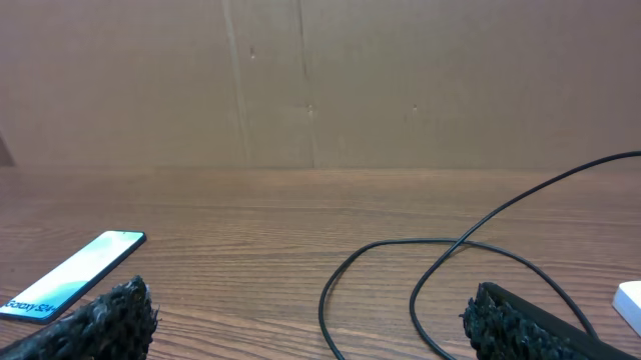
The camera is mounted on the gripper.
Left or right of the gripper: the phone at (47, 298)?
Confirmed: left.
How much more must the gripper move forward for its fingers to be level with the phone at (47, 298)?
Roughly 20.2 centimeters.
